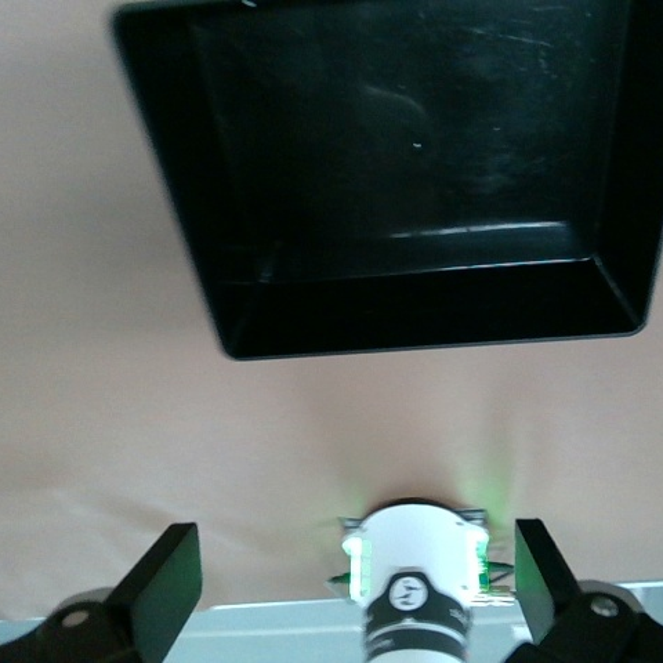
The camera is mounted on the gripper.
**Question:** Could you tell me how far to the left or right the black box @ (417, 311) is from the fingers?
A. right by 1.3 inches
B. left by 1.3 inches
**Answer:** A. right by 1.3 inches

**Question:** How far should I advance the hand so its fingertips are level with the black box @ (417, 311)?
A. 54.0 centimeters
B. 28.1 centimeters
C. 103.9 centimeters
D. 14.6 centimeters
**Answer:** B. 28.1 centimeters

